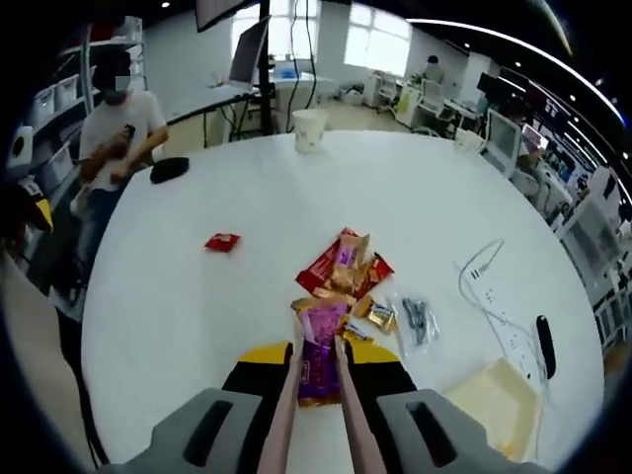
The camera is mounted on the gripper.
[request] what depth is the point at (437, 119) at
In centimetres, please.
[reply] 265.0 cm
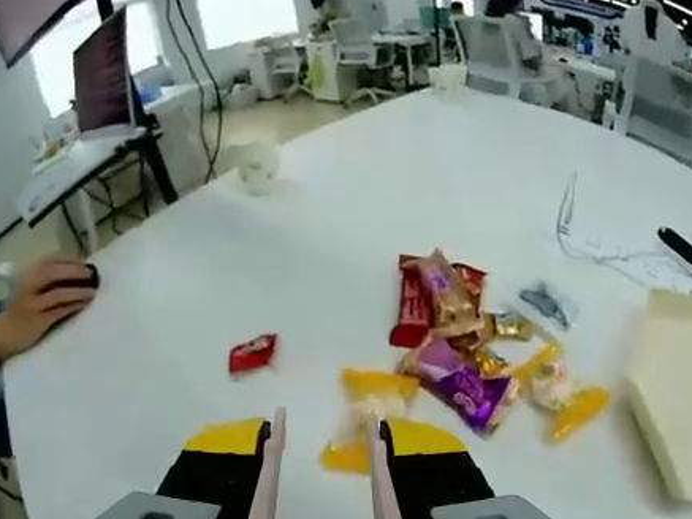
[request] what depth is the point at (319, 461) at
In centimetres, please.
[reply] 18.5 cm
